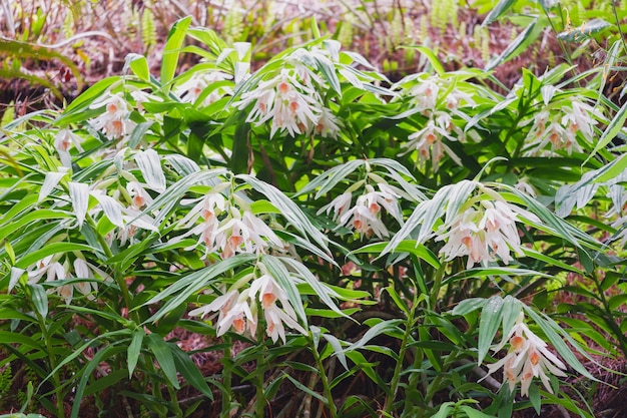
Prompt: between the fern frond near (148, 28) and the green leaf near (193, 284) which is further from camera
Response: the fern frond

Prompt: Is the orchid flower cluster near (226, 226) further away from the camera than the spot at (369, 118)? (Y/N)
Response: N

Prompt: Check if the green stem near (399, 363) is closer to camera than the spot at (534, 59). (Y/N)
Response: Y

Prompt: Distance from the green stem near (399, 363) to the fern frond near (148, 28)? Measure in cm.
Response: approximately 178.4 cm

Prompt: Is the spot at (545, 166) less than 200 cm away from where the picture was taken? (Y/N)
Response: Y

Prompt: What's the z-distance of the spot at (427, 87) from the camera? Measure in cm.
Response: approximately 161.2 cm

